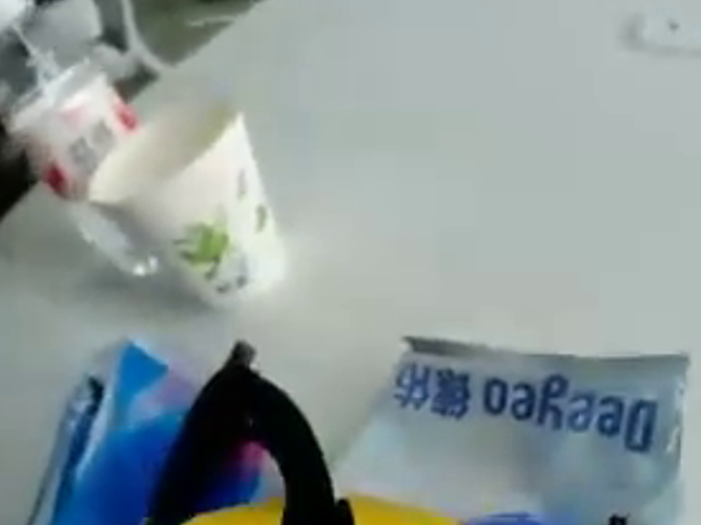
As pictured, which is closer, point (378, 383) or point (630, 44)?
point (378, 383)

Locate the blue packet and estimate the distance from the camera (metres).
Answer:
(90, 482), 0.174 metres

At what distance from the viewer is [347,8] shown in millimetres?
499

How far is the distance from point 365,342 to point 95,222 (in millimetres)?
157

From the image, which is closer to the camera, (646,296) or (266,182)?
(646,296)

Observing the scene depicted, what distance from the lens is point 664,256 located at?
19.8 centimetres

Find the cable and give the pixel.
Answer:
(233, 426)

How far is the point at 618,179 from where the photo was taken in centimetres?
23.5

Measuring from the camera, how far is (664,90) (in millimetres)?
269

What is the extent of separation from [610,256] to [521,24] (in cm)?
24.3

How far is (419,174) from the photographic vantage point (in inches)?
11.05

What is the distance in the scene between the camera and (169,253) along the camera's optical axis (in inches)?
8.65

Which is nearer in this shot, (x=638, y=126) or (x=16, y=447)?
(x=16, y=447)

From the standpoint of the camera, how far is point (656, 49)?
30.0 centimetres

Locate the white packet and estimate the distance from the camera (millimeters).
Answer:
(554,426), 152 millimeters

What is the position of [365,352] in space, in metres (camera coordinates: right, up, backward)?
(0.006, -0.036, -0.213)

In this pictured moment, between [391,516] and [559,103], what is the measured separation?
0.264m

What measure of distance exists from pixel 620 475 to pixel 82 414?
0.221 metres

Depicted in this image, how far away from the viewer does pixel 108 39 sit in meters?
1.469

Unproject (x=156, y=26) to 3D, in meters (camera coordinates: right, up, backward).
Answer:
(-1.414, 1.770, -3.567)
